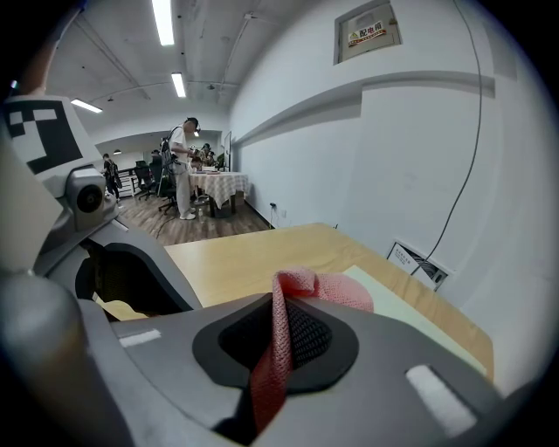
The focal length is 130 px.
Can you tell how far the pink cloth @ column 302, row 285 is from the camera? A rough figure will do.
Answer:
11cm.
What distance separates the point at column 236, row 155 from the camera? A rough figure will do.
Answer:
325cm.
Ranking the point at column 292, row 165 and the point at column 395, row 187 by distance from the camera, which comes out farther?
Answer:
The point at column 292, row 165.
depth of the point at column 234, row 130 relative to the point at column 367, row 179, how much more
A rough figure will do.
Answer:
220cm.
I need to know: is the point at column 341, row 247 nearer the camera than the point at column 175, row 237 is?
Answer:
Yes.
